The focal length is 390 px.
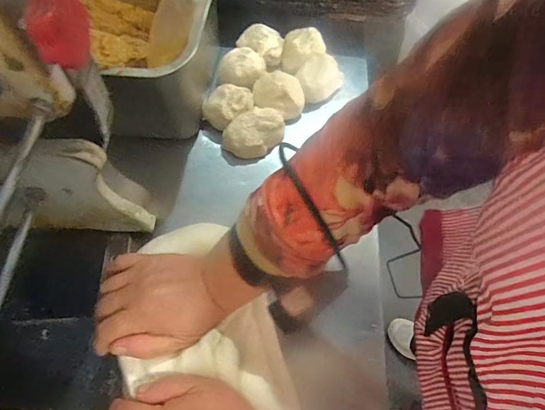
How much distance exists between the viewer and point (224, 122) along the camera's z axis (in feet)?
1.795

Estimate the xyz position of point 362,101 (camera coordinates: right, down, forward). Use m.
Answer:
(0.058, -0.066, 0.250)

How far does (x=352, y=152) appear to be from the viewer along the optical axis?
0.832 ft

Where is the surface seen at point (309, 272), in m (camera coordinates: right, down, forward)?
(0.030, 0.055, 0.320)

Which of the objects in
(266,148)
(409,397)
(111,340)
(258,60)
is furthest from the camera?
(409,397)

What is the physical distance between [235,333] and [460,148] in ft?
0.847

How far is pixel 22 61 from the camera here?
0.760 feet

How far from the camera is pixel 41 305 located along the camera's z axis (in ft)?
1.458

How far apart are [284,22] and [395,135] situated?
53.8cm

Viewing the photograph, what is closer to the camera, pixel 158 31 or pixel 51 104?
pixel 51 104

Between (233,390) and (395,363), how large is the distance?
0.955 m

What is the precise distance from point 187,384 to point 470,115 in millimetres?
280

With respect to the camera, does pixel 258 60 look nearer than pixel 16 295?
No

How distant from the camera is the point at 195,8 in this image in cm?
42.4

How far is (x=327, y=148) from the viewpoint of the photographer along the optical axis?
26.9cm

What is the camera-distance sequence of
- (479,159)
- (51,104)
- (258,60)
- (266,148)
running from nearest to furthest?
(479,159), (51,104), (266,148), (258,60)

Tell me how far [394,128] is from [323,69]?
39.0 centimetres

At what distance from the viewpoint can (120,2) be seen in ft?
2.014

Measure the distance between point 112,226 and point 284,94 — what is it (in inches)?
11.47

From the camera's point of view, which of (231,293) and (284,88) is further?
(284,88)

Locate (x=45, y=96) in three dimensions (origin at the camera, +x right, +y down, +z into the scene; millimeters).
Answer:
(-155, -74, 267)

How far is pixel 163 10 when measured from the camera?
42.5 centimetres

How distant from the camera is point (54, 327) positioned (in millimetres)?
448
